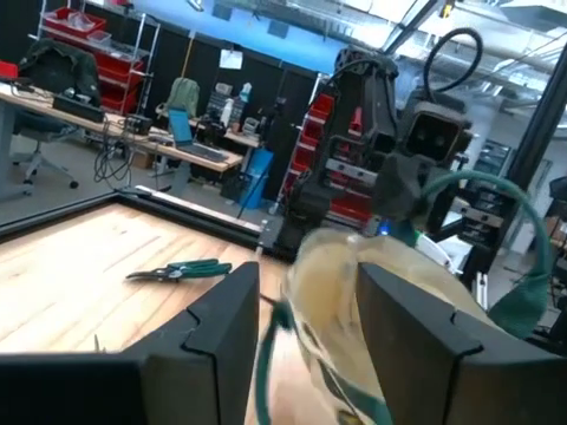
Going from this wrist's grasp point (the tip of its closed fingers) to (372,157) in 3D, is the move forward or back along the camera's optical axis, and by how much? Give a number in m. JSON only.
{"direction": "forward", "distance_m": 0.391}

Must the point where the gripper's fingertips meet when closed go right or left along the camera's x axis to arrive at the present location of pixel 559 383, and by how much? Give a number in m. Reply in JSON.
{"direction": "right", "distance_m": 0.020}

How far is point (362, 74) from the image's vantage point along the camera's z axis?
2.048ft

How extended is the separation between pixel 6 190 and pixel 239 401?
3355 mm

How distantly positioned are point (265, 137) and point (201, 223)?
143.02 inches

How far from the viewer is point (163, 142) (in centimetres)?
214.0

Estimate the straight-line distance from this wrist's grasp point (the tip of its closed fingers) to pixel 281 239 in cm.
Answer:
66.7

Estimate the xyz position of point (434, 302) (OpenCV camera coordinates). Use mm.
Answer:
(31, 18, 78)

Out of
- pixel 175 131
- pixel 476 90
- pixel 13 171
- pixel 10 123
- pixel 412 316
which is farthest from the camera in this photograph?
pixel 476 90

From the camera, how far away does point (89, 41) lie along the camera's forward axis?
4.124m

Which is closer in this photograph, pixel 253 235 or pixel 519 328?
pixel 519 328

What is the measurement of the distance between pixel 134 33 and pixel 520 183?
4681 millimetres

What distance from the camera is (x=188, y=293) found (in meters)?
0.522

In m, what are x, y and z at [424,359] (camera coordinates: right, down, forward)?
(0.025, 0.026, 0.068)

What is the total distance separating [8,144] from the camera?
2578mm

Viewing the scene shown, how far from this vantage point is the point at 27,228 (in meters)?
0.529

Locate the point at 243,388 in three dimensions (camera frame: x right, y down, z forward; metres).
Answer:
(-0.009, 0.039, 0.084)

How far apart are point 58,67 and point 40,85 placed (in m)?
0.218

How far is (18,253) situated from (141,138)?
173.0 centimetres

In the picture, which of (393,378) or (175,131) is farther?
(175,131)

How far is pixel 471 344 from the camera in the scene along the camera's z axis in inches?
2.40

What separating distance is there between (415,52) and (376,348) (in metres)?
5.208

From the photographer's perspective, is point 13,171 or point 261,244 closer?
point 261,244

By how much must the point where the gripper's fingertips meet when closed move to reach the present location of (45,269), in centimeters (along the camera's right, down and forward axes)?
(-30.0, 5.0, 34.9)

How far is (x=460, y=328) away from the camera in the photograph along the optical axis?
6.7cm

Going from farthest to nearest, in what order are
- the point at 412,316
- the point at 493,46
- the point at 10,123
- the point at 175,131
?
the point at 493,46
the point at 10,123
the point at 175,131
the point at 412,316

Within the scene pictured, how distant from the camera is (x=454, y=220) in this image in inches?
14.71
